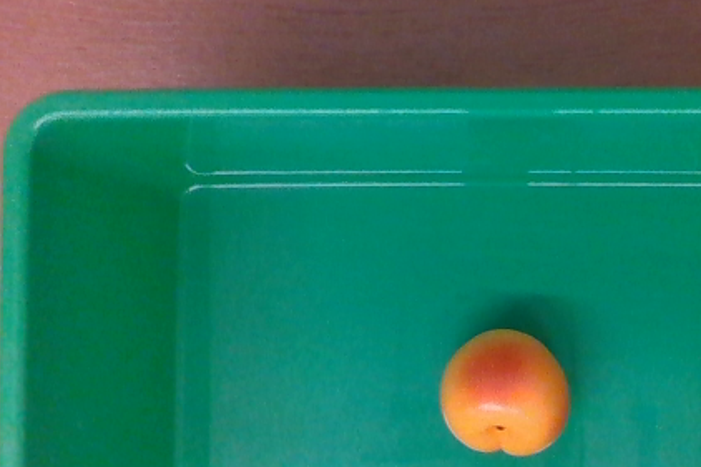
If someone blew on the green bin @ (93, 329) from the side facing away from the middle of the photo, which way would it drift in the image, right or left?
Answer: Right.
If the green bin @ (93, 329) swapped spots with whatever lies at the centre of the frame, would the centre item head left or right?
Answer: Left.
